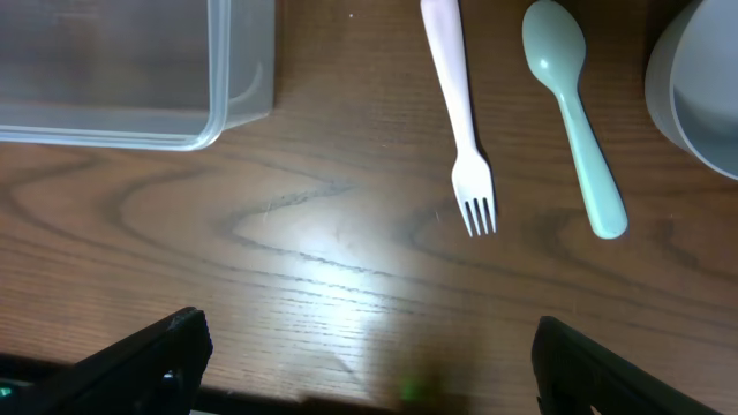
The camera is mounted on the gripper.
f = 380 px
Were the wrist camera rolled upside down about its lens axis, would the pink fork at (458, 115) show up to the right or left of the green spoon at (573, 110)?
Answer:
Right
Someone behind the camera has a finger on the green spoon at (573, 110). Should I tell them to slide it right or left to reach the pink fork at (458, 115)?
Answer:
Left
